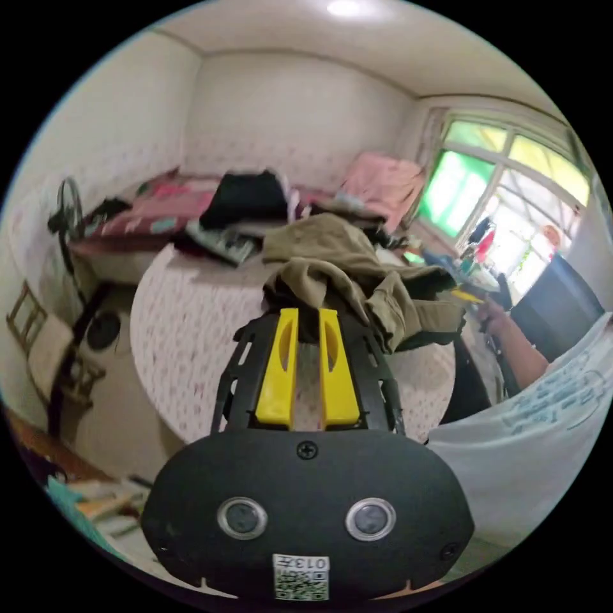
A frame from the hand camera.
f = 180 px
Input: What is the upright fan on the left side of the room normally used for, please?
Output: Moving air to cool people
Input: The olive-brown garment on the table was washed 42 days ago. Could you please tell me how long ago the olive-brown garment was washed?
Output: 42 days ago
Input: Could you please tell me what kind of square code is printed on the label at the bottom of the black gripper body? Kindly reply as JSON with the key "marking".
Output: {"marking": "QR code"}
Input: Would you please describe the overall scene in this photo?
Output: The photo shows a lived-in room through a round fisheye view, with a gripper reaching over a pale, round-edged table that has clothing on it. Behind the table, more fabric and garments lie along the far wall, and a bright window is on the right. A person in a light-coloured top is partly visible at the right side.
Input: The bed @ (169, 214) is how far from the camera, in centimetres?
Output: 91.2 cm
Input: Please tell me the depth of pixel (403, 214) as seen from the camera. In centimetres, please.
Output: 171.1 cm
